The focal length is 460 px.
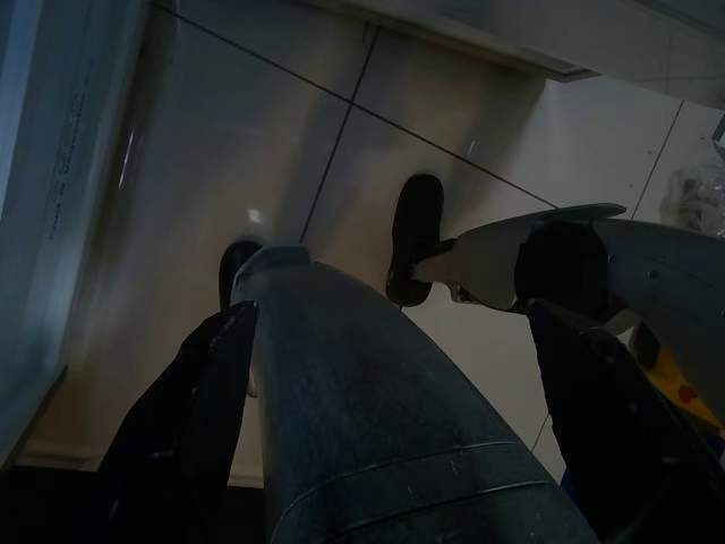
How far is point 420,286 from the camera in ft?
2.037

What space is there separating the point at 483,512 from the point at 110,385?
23.54 inches

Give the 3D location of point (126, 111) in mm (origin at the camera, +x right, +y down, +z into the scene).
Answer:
(-268, -175, 507)

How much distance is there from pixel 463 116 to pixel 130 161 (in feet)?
1.440

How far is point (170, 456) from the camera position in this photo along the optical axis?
0.067 meters

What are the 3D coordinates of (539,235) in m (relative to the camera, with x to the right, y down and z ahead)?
(0.129, -0.026, 0.345)

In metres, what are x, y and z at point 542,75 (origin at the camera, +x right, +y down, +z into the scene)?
(0.251, -0.280, 0.662)

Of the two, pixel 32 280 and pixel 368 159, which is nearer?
pixel 32 280

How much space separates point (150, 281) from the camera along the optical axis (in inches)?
22.25

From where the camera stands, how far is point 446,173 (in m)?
0.664

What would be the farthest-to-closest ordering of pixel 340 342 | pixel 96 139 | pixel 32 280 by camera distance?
1. pixel 96 139
2. pixel 32 280
3. pixel 340 342

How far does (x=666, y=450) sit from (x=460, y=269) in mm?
408

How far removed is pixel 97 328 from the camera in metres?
0.555

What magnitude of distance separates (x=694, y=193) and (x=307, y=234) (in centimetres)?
69.1

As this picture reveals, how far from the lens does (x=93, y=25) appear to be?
14.78 inches

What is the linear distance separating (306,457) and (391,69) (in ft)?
1.904

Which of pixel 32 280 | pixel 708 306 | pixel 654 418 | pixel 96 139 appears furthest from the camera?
pixel 96 139

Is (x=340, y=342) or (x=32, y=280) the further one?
(x=32, y=280)

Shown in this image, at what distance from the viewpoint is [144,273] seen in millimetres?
560

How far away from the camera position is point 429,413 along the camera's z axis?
0.410 ft

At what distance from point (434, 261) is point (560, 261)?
0.719 feet

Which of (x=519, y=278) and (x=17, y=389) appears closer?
(x=519, y=278)

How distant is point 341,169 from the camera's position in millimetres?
608
